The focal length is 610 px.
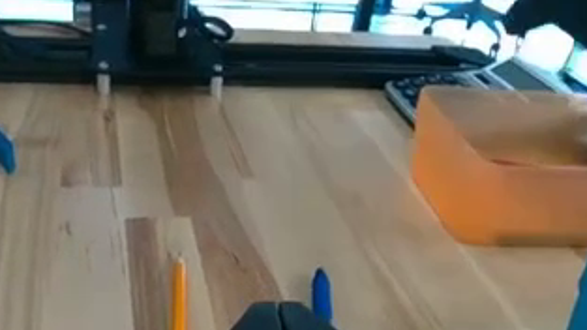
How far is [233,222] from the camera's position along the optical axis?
1.348 ft

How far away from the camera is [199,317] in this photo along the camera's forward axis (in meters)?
0.33

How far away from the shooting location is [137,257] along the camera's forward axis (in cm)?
36.0

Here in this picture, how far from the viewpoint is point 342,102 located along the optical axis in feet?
2.02

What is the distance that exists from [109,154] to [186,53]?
0.555ft

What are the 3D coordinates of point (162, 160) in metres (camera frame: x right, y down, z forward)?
(-0.102, -0.003, 0.466)

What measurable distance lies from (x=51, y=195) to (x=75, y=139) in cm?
8.3

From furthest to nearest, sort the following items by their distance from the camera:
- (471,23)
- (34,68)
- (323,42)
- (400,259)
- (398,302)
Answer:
(471,23) > (323,42) > (34,68) > (400,259) > (398,302)

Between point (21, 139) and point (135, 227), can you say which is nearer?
point (135, 227)

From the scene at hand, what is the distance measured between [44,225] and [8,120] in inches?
5.93

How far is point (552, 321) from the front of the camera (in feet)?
1.23

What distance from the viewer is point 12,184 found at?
405 millimetres

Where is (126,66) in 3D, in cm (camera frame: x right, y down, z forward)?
(-15.5, -9.1, 56.0)

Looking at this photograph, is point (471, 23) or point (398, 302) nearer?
point (398, 302)

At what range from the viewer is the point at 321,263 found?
38.8cm

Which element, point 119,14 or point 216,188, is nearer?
point 216,188

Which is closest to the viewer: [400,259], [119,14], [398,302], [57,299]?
[57,299]

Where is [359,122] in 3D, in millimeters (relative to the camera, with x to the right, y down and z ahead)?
(58, -37, 578)

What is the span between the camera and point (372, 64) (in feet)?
2.23

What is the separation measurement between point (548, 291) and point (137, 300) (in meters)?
0.26

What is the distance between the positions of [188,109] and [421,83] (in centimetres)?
24.7

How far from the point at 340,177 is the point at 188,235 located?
14.7 centimetres

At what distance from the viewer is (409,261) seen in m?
0.40
